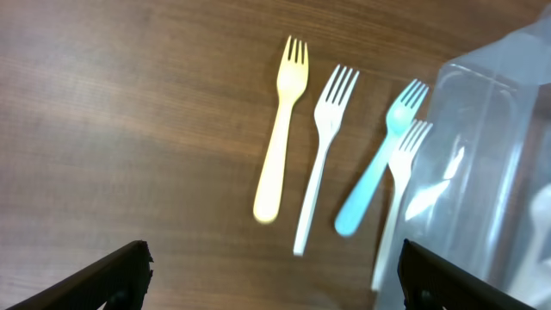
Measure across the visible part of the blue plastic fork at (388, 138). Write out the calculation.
Physical size: about 16.6 cm
Edge pixels: (340, 233), (418, 81)
Size in the image = sqrt((418 - 340)^2 + (233 - 81)^2) = 171 px
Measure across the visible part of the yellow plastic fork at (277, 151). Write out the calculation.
Physical size: about 16.2 cm
Edge pixels: (263, 223), (300, 41)
Size in the image = sqrt((300 - 263)^2 + (223 - 41)^2) = 186 px
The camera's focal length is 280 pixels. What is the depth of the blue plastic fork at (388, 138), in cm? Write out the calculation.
Depth = focal length * physical size / size in the image = 280 * 16.6 / 171 = 27.2 cm
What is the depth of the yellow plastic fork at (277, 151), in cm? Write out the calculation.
Depth = focal length * physical size / size in the image = 280 * 16.2 / 186 = 24.4 cm
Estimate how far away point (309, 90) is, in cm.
25.0
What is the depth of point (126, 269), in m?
0.081
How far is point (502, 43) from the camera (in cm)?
29.4
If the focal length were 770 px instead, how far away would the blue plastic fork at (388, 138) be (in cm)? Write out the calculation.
Depth = focal length * physical size / size in the image = 770 * 16.6 / 171 = 74.7 cm
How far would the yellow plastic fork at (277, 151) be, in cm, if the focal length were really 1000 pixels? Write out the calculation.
Depth = focal length * physical size / size in the image = 1000 * 16.2 / 186 = 87.1 cm
